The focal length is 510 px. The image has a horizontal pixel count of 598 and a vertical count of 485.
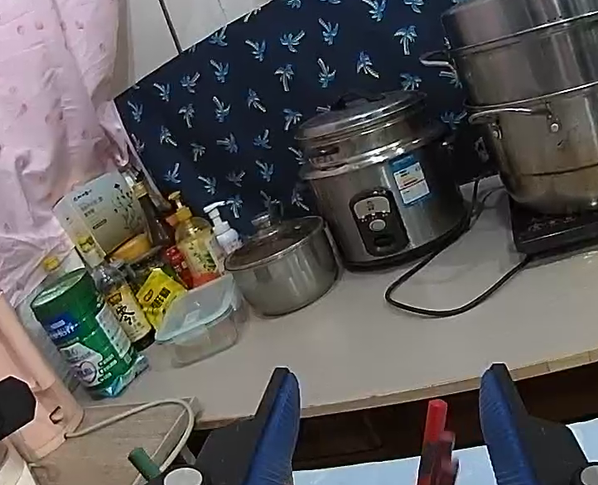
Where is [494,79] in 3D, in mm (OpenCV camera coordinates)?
(246, -214, 606)

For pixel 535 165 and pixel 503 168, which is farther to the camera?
pixel 503 168

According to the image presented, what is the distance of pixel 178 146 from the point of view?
1233 millimetres

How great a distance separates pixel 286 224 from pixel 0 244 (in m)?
0.556

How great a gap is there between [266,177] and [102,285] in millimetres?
466

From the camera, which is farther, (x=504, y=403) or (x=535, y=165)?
(x=535, y=165)

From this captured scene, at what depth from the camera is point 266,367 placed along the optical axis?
0.719 meters

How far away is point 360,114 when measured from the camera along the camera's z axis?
773 millimetres

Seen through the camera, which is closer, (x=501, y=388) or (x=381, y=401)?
(x=501, y=388)

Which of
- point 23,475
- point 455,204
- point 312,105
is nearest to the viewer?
point 23,475

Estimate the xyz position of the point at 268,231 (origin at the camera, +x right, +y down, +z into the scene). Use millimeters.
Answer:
(-51, -19, 871)

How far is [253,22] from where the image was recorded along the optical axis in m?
1.019

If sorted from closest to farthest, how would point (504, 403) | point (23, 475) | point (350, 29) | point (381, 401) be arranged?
point (504, 403) < point (381, 401) < point (23, 475) < point (350, 29)

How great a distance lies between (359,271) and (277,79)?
18.11 inches

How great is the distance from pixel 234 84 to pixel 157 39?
1.028 feet

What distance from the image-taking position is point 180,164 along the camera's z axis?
125.0cm

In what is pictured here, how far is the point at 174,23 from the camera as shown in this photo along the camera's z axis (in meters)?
1.194

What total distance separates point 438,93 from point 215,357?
2.121 feet

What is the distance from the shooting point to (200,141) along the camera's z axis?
1203 millimetres

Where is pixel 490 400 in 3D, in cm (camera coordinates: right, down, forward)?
(4.3, 3.6, 10.7)

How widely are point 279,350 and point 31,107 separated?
0.752 meters

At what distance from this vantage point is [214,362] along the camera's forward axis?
804 mm

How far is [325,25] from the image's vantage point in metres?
0.972
